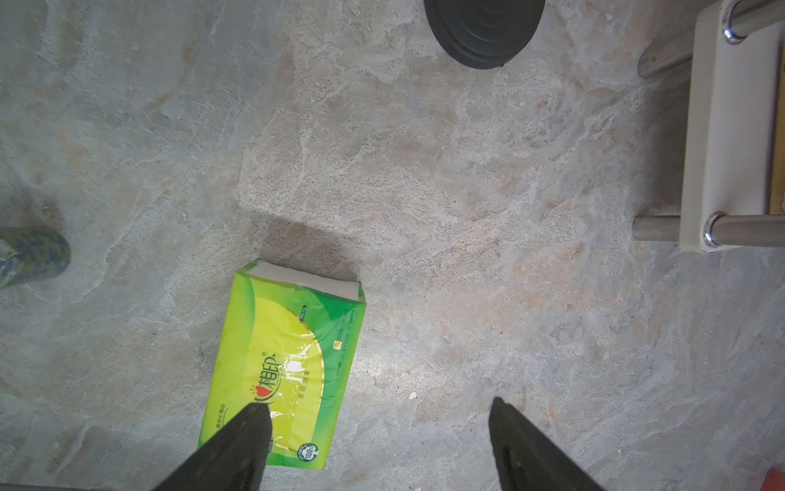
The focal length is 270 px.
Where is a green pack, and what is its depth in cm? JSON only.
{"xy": [295, 314], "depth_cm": 19.0}
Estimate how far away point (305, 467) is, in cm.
20.8
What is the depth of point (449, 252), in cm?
27.5
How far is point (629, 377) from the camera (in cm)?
34.1
